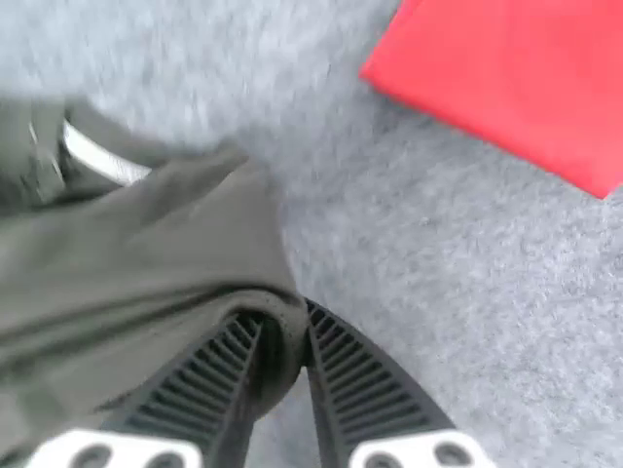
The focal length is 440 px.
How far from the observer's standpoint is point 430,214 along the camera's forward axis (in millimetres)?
262

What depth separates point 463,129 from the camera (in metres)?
0.24

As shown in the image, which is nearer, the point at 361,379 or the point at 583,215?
the point at 361,379

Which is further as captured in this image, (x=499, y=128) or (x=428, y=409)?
(x=499, y=128)

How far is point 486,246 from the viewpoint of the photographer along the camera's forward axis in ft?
0.85

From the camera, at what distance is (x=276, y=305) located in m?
0.13

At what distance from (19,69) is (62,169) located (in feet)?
0.29

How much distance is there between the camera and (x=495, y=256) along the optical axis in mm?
259

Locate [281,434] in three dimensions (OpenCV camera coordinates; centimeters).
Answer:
(-2.2, 11.5, 25.3)

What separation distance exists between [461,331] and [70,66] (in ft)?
0.94

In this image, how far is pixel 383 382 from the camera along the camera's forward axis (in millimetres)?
95

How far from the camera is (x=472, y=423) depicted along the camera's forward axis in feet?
0.79

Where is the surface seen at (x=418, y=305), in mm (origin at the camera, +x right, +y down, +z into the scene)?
(57, 41, 255)

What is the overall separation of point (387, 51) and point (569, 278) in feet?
0.55

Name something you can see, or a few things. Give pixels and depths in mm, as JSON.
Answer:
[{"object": "red shirt", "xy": [516, 68], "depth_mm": 238}]

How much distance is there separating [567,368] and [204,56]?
0.28m

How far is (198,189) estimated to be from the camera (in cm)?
23.2
